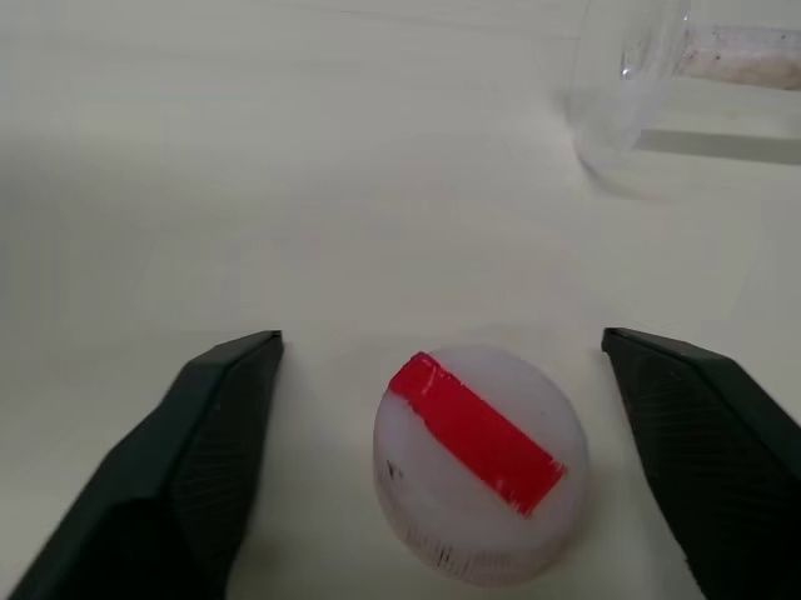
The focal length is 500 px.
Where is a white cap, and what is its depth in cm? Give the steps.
Location: (481, 463)
Opposite edges: (374, 466), (587, 466)
Span in the image = 587 - 374 = 213 px
True span: about 3.4 cm
Depth = focal length * true span / span in the image = 500 * 3.4 / 213 = 8.0 cm
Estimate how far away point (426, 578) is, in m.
0.08
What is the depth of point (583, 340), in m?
0.11
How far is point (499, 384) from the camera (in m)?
0.08
